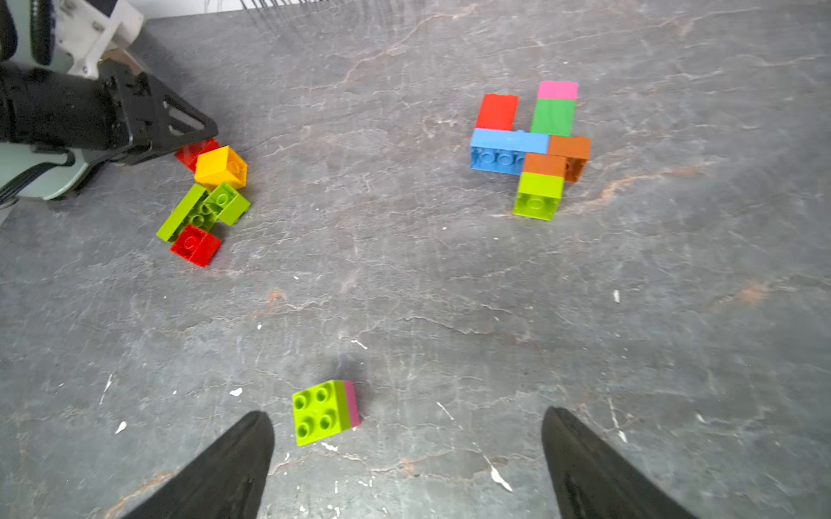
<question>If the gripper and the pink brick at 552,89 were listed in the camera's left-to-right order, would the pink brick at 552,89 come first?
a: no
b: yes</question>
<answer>a</answer>
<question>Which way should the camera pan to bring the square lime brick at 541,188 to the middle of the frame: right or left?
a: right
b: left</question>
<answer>a</answer>
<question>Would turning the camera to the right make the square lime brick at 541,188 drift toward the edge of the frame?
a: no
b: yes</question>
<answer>a</answer>
